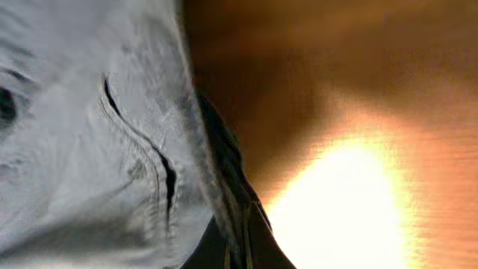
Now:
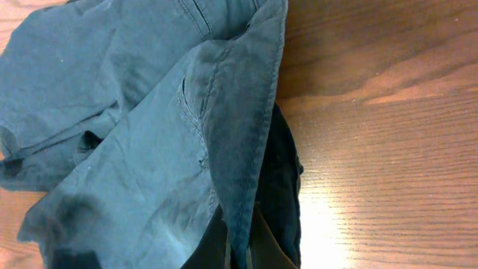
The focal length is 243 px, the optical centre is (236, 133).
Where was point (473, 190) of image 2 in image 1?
out of view
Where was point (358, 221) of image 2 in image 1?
[431, 240]
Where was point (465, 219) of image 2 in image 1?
out of view
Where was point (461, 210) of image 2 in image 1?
out of view
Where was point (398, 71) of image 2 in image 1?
out of view
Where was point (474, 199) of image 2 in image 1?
out of view
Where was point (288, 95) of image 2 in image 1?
[298, 19]
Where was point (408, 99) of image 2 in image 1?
out of view
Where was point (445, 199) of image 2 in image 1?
out of view
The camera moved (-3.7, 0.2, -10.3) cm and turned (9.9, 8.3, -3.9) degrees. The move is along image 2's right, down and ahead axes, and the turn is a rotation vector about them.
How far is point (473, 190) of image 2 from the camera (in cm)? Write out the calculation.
In image 1: out of view, so can't triangulate
Depth by eye ≈ 20.3 cm
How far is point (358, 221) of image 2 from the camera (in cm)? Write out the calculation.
In image 1: (431, 240)
Lens distortion: small
Without the rotation = (431, 240) rotated by (-9.9, -8.3, 3.9) degrees = (385, 293)
Disparity in y = 293 - 221 = 72 px
Pixels from centre = 293 - 133 = 160 px
Depth = (focal length × move down - pixels from centre × move ahead) / disparity = (243 × 0.2 - 160 × (-10.3)) / 72 = (48.6 - (-1648)) / 72 = 1696.6 / 72 = 23.6 cm
